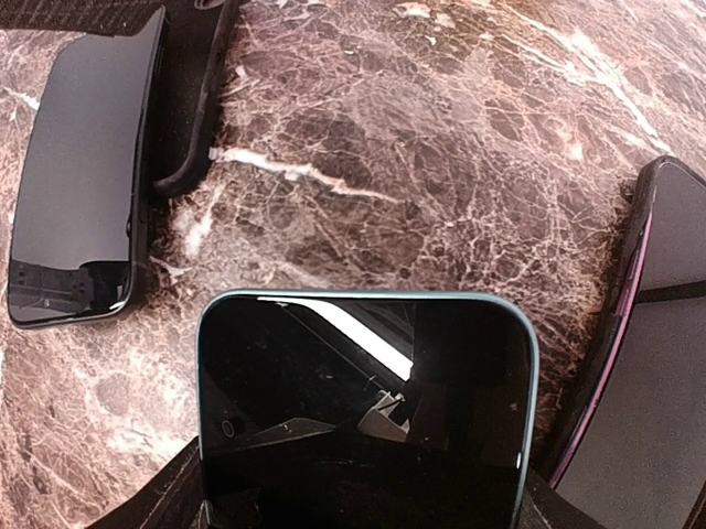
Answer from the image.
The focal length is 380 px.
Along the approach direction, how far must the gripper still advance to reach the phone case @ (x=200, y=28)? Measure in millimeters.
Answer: 114 millimeters in the pointing direction.
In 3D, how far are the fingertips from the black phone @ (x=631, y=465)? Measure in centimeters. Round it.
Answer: 9 centimeters in a straight line.
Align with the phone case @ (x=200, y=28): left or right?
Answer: Left, I think.
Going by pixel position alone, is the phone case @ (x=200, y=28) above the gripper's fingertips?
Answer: Yes.
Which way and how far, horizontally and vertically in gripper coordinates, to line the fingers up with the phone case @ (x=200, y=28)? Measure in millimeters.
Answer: Move the gripper 67 millimeters to the left and 125 millimeters up.
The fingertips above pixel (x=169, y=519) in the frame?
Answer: Yes.
